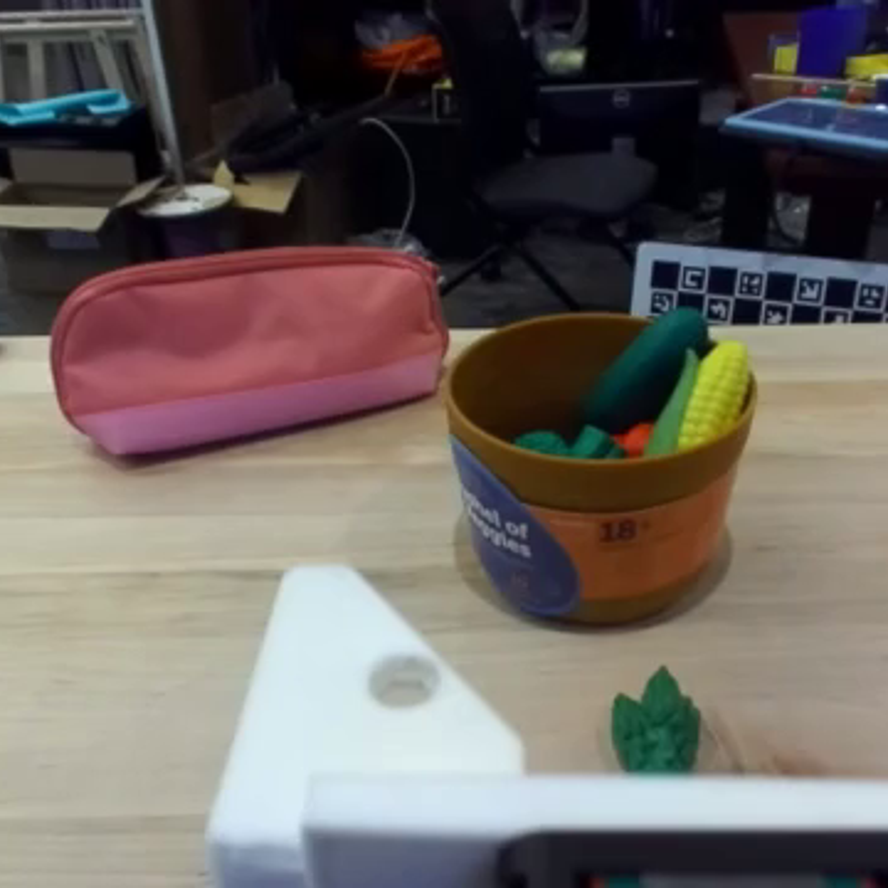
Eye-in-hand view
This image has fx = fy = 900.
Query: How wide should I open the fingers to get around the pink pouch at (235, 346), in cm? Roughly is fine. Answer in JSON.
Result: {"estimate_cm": 11}
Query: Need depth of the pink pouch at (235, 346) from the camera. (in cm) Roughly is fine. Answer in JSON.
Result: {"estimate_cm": 55}
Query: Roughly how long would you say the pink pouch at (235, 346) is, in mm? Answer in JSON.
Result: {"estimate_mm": 237}
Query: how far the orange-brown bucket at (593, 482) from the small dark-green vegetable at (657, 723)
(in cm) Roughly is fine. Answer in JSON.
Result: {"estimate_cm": 10}
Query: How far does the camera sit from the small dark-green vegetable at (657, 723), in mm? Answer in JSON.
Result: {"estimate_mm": 348}
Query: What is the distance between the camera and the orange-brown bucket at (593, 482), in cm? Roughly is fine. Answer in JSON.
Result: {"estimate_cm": 36}
